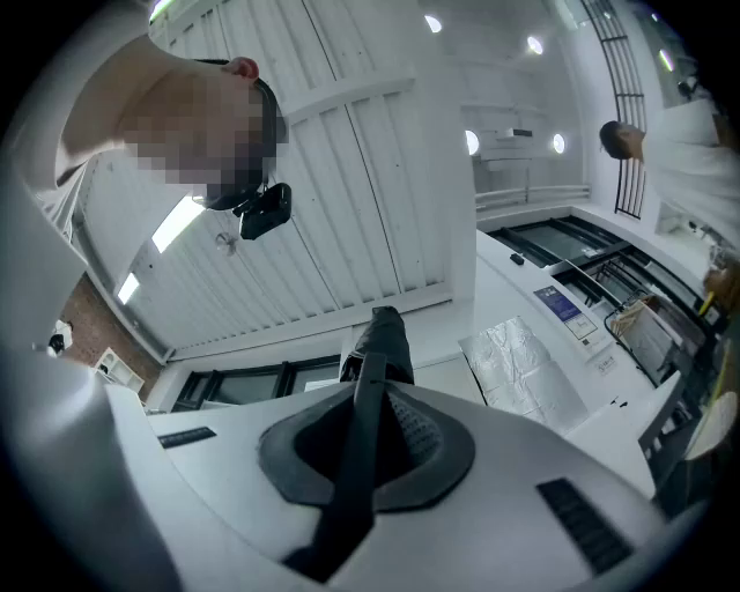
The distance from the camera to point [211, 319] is 200.3 centimeters.
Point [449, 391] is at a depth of 69.4 centimeters.
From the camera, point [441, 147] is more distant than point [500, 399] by 30.3 centimeters.
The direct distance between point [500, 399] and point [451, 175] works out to 136.8 centimeters.
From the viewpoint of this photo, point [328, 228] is 145.5 centimeters away.
